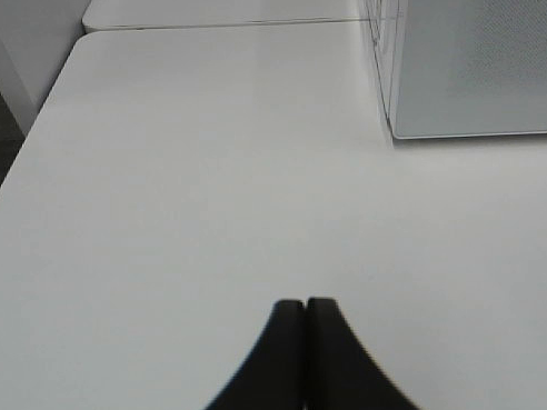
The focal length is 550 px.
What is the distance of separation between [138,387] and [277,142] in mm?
262

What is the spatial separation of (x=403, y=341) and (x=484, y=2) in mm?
258

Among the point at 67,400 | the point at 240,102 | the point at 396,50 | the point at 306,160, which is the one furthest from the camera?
the point at 240,102

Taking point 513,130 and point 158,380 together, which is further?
point 513,130

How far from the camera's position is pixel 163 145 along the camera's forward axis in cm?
55.8

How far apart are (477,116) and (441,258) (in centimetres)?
14.1

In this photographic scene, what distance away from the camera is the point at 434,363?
37.9 cm

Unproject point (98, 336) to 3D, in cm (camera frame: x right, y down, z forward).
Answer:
(-12.9, 9.7, 42.0)

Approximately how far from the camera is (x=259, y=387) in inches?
3.26

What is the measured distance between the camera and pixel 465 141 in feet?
1.711

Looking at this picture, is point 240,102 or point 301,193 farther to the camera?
point 240,102

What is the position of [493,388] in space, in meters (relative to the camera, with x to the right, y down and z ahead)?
(0.147, 0.123, 0.364)

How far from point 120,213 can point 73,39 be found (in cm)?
31.8

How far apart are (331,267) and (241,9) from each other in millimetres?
426

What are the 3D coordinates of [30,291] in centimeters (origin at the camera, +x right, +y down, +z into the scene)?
(-19.2, 6.9, 45.2)

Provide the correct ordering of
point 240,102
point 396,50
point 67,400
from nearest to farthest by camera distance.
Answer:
point 67,400, point 396,50, point 240,102

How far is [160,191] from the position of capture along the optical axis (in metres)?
0.514

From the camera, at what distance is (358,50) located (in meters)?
0.639

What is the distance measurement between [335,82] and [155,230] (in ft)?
0.854

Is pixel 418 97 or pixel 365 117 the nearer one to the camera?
pixel 418 97

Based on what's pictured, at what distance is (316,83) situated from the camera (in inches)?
23.73

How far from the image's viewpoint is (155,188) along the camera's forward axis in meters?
0.518

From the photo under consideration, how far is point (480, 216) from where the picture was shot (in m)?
0.461
